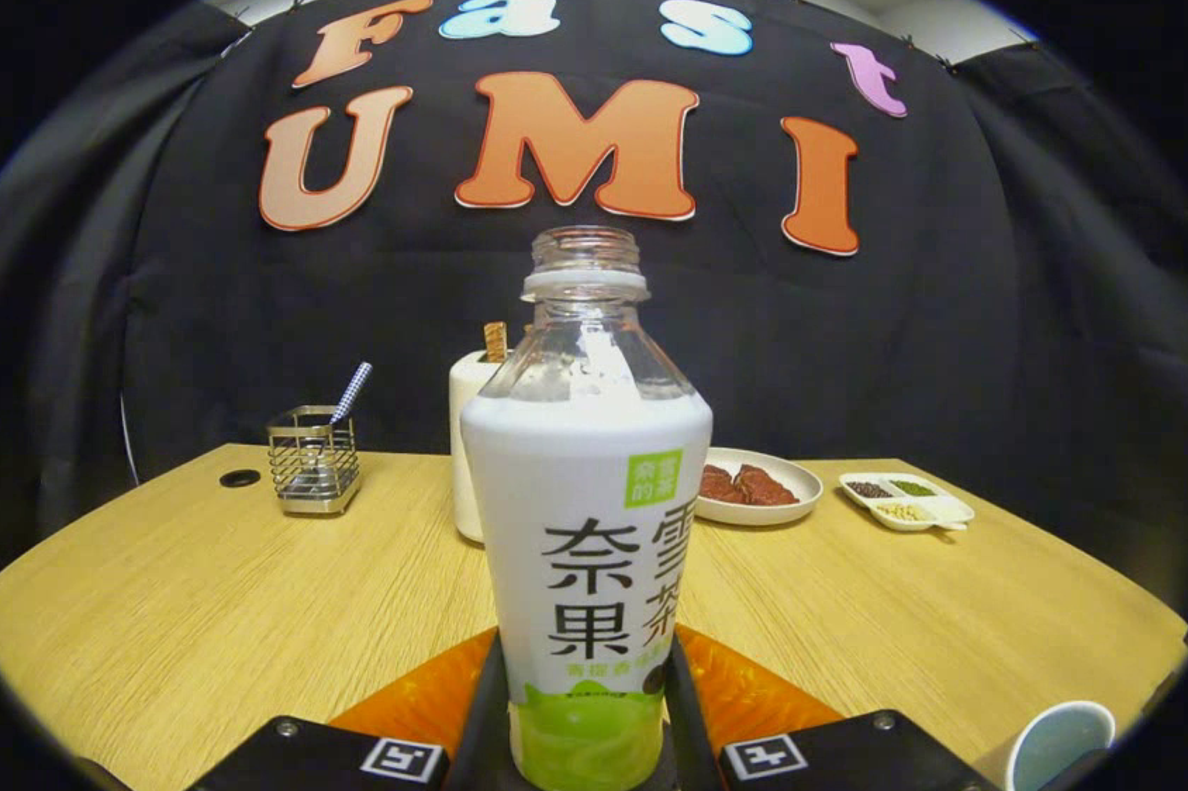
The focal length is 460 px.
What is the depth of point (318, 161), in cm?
49.8
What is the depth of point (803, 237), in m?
0.600
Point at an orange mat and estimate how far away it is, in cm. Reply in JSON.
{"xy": [757, 697], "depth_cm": 9.1}
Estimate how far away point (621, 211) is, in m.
0.561
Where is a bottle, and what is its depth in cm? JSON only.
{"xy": [586, 518], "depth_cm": 8.7}
